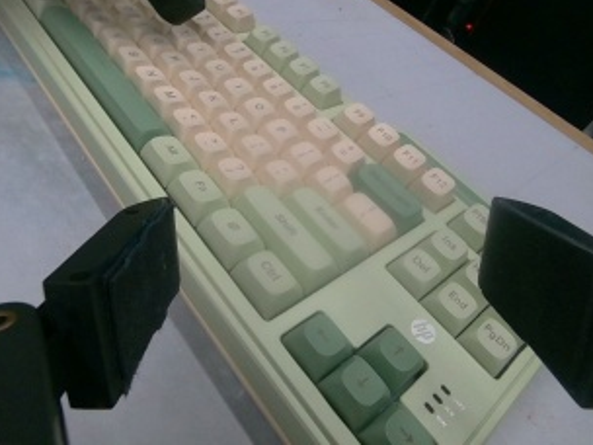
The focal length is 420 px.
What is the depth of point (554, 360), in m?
0.078
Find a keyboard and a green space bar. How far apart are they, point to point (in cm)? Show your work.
Keyboard: at (332, 219), depth ~ 17.7 cm
Green space bar: at (127, 108), depth ~ 19.0 cm
Offset in the image plane ~ 10.4 cm
Depth offset = 19.0 - 17.7 = 1.3 cm
Total distance = sqrt(offset in the image plane**2 + depth offset**2) = sqrt(10.4**2 + 1.3**2) = 10.5 cm
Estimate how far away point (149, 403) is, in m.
0.137
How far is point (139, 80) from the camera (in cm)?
20.8
